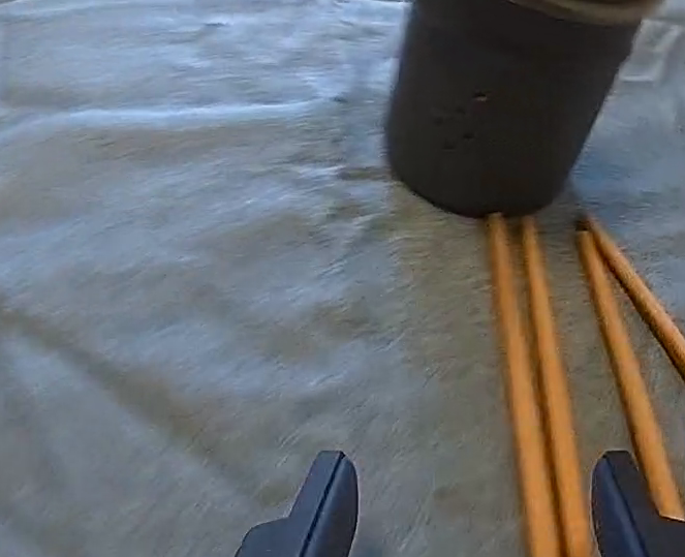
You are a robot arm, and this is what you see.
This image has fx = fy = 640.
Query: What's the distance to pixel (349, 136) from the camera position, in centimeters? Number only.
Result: 25
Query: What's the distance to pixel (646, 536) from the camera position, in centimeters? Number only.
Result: 8
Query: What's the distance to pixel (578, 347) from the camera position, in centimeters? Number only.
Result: 19
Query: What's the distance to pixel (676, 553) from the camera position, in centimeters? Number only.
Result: 8
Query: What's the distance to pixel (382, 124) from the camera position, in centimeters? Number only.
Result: 25
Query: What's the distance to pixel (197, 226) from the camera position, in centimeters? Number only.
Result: 21
